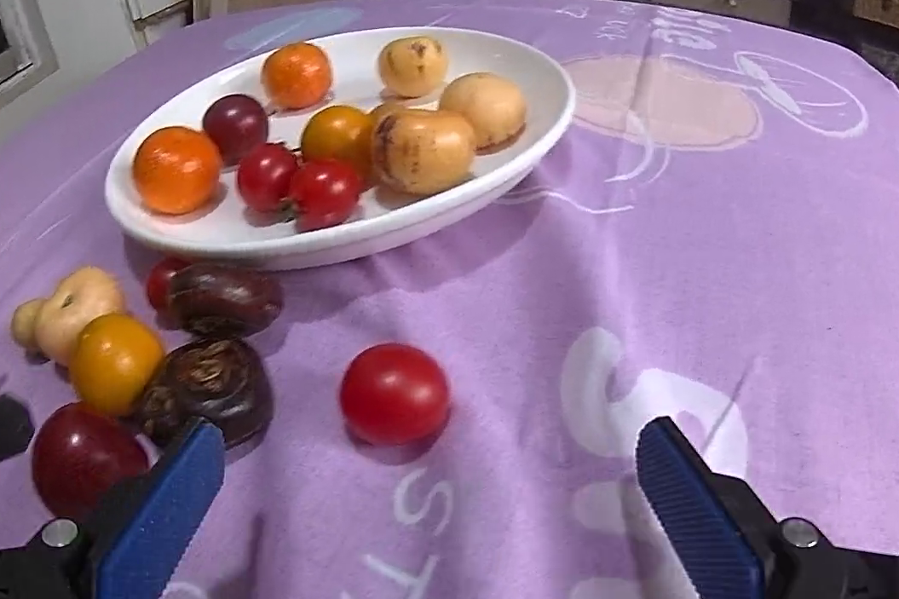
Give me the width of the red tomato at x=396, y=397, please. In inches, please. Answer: 1.2
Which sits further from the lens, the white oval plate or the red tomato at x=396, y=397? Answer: white oval plate
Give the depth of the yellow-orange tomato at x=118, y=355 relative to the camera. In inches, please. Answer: 6.1
